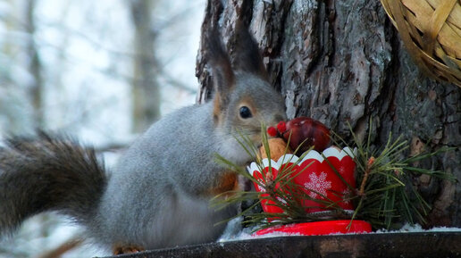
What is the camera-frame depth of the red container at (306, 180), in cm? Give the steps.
Edge pixels: (253, 184), (355, 177)
True size parallel to the image plane ≈ 8.4 cm
Size in the image = √((355 - 253)² + (184 - 177)²) = 102 px
Focal length ≈ 3330 px
Distance from the camera = focal length × true size / size in the image = 3330 × 8.4 / 102 = 274.2 cm
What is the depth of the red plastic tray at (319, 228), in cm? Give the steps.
Edge pixels: (254, 232), (371, 226)
True size parallel to the image plane ≈ 9.6 cm
Size in the image = √((371 - 254)² + (232 - 226)²) = 117 px
Distance from the camera = focal length × true size / size in the image = 3330 × 9.6 / 117 = 273.2 cm
